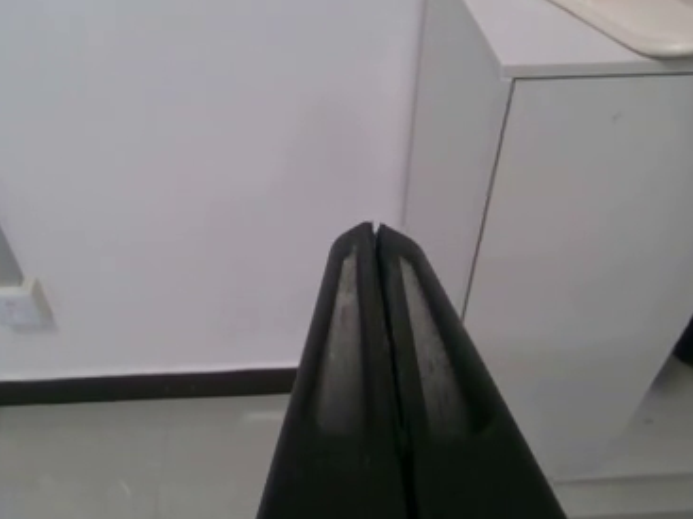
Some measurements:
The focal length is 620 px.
### The spot at pixel column 501, row 368 is how far from the camera, in inches? No need to be exact.
25 inches

### How far from the camera would you say the spot at pixel column 535, row 229 is, in inches? No need to be exact.
20 inches

### What's the camera's distance to the spot at pixel column 675, row 338, in inches? No need to be exact.
25 inches

### Determine whether the spot at pixel column 278, row 376 is located at a distance greater than 21 inches from the camera. Answer yes or no.
yes

